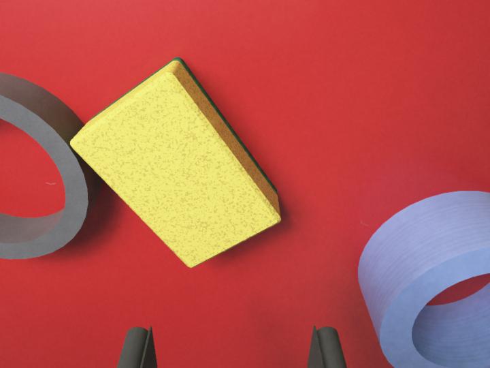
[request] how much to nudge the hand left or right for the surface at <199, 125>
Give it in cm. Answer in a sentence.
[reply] Compared with the fingertips, the surface at <199, 125> sits off to the side by 1.5 cm left.
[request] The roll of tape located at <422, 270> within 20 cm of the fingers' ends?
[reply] Yes
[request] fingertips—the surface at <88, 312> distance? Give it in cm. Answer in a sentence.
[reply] Right now, the surface at <88, 312> is 18.7 cm from the gripper tips.
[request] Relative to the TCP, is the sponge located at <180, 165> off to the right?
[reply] No
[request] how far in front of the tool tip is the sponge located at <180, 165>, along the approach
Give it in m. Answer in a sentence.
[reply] The along-axis distance from the fingertips to the sponge located at <180, 165> works out to 0.080 m.
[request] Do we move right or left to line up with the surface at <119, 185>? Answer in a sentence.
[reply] Measured against the claw, the surface at <119, 185> lies left.
